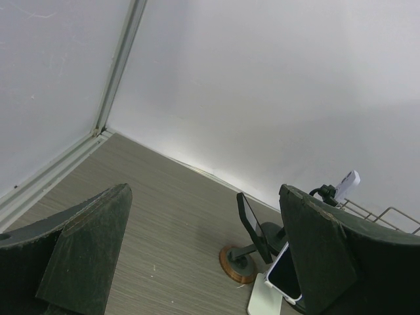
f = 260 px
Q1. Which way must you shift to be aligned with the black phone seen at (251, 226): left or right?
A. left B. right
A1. B. right

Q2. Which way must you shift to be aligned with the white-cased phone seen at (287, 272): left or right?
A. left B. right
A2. B. right

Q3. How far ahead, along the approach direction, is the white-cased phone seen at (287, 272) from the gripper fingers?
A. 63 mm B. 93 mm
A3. A. 63 mm

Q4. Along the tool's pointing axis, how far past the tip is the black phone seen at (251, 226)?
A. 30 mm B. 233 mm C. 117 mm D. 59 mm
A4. C. 117 mm

